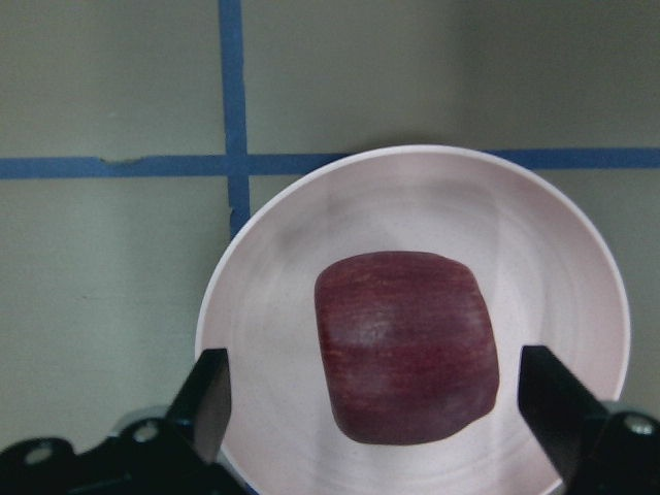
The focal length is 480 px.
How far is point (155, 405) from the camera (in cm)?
24.5
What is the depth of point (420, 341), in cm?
16.3
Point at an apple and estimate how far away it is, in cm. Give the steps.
Location: (404, 361)
Opposite edges: (390, 252), (425, 443)
Size in pixels = √((425 - 390)² + (443 - 252)²) = 194 px
Physical size ≈ 7.1 cm
Distance from the camera = focal length × physical size / size in pixels = 480 × 7.1 / 194 = 17.6 cm
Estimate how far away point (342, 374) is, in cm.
16.4
